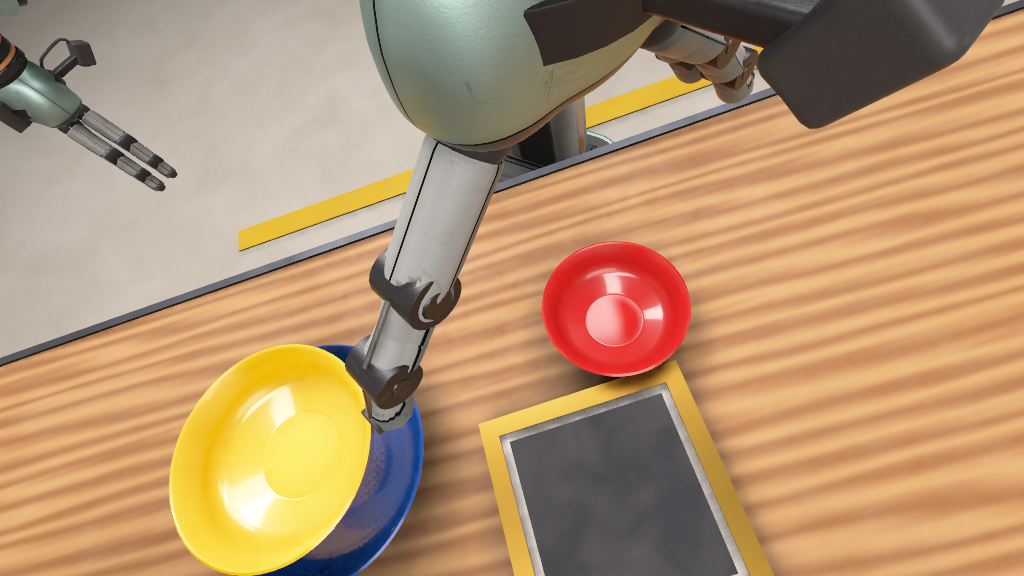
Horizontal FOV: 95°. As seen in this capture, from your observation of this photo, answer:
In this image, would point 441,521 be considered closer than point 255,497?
No

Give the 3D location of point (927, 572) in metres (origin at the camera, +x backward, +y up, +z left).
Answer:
(-0.340, -0.205, -0.300)

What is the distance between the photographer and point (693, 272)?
46.7cm

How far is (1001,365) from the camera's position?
15.16 inches

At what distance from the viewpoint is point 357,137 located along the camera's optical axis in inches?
72.62

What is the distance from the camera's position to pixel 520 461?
0.381 metres

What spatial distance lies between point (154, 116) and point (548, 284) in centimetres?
250.1

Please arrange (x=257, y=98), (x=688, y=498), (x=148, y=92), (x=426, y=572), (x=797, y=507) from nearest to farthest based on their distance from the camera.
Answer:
(x=688, y=498), (x=797, y=507), (x=426, y=572), (x=257, y=98), (x=148, y=92)

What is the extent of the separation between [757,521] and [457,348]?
0.978 ft

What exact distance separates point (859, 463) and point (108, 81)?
3.213 m

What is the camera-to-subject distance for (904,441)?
1.233ft

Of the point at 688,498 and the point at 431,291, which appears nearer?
the point at 431,291

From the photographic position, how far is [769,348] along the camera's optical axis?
0.424 meters

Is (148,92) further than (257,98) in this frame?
Yes

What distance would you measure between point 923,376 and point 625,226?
11.16 inches

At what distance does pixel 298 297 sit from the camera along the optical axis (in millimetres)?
543

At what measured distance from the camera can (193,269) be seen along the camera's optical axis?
172.1 cm

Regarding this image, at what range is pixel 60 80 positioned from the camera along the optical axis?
1.796 ft

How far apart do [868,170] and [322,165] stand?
5.785 ft

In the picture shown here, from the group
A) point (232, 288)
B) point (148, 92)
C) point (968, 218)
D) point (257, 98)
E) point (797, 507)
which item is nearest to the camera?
point (797, 507)

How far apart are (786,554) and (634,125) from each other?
148.5 centimetres

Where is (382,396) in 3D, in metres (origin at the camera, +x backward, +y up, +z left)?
(-0.148, -0.034, 0.041)

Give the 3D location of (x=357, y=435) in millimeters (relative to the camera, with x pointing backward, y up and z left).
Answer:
(-383, -120, 125)
